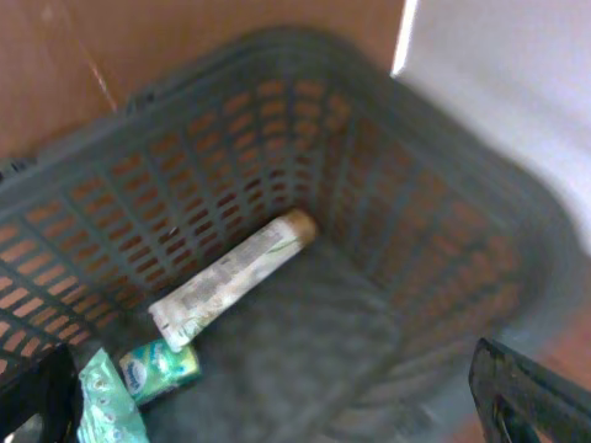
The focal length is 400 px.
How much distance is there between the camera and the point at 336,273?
1.623 feet

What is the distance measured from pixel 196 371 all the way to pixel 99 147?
254 millimetres

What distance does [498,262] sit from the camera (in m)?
0.282

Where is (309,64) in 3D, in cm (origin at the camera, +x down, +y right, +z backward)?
(-13.3, 1.2, -34.1)

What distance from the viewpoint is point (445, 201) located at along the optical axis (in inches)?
12.15

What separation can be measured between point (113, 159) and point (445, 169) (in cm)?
25.3

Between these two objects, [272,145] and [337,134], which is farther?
[272,145]

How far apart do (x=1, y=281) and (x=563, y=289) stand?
40.2cm

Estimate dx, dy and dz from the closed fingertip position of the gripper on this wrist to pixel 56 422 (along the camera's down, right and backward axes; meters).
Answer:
(0.011, -0.048, 0.009)

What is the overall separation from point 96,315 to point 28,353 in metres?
0.071

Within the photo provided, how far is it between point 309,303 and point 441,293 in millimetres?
163

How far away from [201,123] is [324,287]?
0.247m

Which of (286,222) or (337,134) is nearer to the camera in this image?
(337,134)

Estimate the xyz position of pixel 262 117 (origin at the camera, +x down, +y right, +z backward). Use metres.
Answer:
(-0.099, -0.031, -0.381)

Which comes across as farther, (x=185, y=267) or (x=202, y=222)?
(x=185, y=267)

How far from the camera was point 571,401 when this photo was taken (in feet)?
0.223

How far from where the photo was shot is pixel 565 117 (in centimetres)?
47.8

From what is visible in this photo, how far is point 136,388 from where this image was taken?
0.407m

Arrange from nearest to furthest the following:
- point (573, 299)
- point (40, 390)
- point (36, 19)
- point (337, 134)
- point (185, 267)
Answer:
point (40, 390) < point (573, 299) < point (36, 19) < point (337, 134) < point (185, 267)

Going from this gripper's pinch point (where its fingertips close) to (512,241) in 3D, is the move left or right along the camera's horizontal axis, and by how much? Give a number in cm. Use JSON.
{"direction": "right", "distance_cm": 14.6}

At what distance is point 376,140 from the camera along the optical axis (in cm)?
34.0

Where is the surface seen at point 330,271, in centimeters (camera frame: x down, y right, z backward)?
(6.2, 4.3, -49.7)

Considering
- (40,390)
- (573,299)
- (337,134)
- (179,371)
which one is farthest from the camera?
(179,371)

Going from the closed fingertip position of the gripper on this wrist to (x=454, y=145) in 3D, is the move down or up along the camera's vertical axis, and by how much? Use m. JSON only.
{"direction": "up", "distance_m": 0.087}

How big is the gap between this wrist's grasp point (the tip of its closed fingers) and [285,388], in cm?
36.4

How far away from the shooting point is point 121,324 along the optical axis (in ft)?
1.495

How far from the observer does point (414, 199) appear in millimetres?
339
